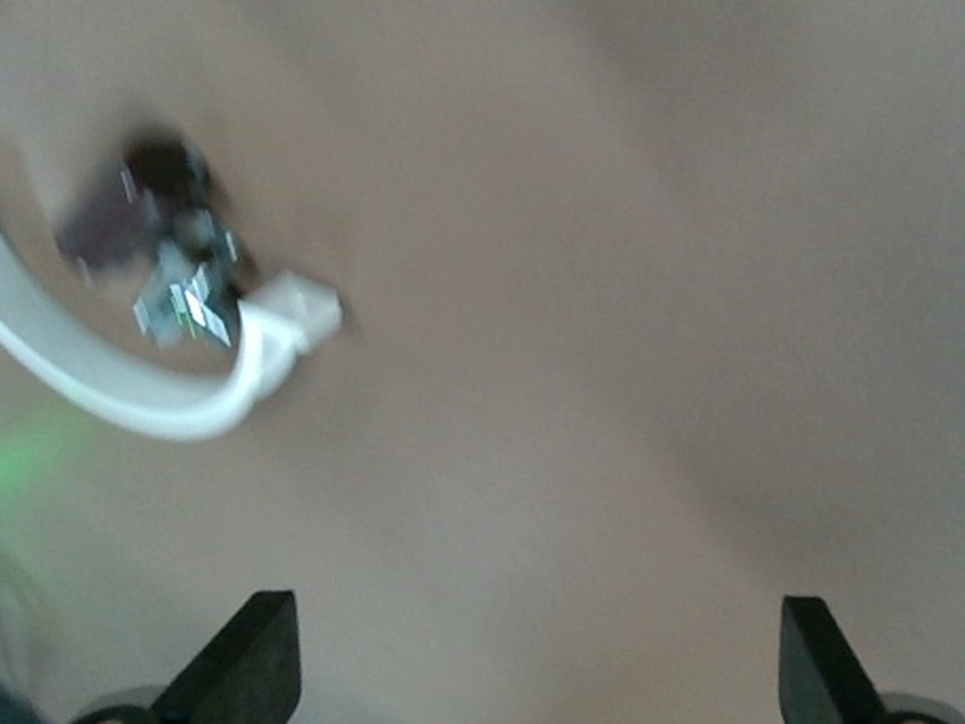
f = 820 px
To bring the tool in line with the white handle, nudge it left.
In the camera picture, the jaws need to travel toward the white handle by going up.
To be level with the white handle, the gripper must still advance 5.4 in.
